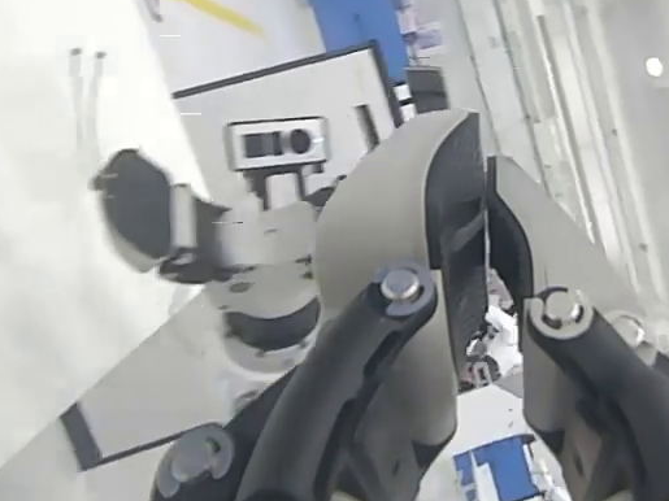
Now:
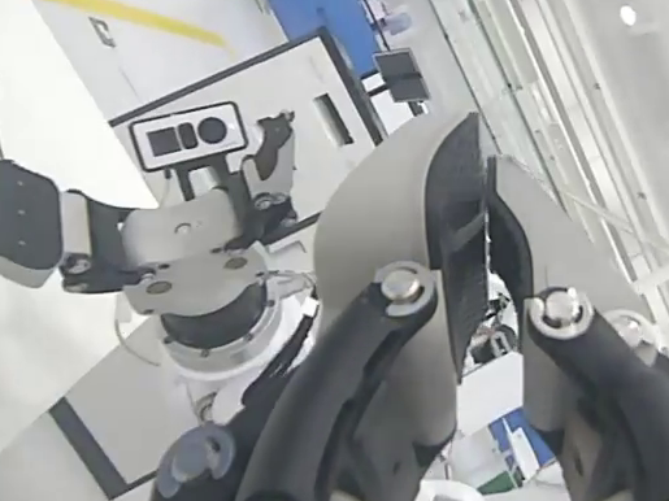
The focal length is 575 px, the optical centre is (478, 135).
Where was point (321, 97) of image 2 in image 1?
[360, 107]
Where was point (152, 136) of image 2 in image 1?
[245, 139]
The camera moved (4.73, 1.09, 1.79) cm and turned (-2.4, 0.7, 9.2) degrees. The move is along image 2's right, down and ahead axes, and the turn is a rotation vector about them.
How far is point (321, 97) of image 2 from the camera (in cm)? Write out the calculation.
Same point in image 1: (360, 107)
Lens distortion: small
With the camera's turn undone = (360, 107) rotated by (2.4, -0.7, -9.2) degrees = (348, 103)
Parallax in x = 348 − 321 = 27 px
Pixels from centre = 348 − 478 = -130 px
Depth = (focal length × move right − pixels from centre × move ahead) / parallax = (575 × 4.73 − (-130) × 1.79) / 27 = (2719.75 − (-232.7)) / 27 = 2952.45 / 27 = 109.3 cm
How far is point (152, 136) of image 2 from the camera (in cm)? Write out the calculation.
Same point in image 1: (245, 139)
Lens distortion: small
With the camera's turn undone = (245, 139) rotated by (2.4, -0.7, -9.2) degrees = (239, 153)
Parallax in x = 239 − 152 = 87 px
Pixels from centre = 239 − 478 = -239 px
Depth = (focal length × move right − pixels from centre × move ahead) / parallax = (575 × 4.73 − (-239) × 1.79) / 87 = (2719.75 − (-427.81)) / 87 = 3147.56 / 87 = 36.2 cm
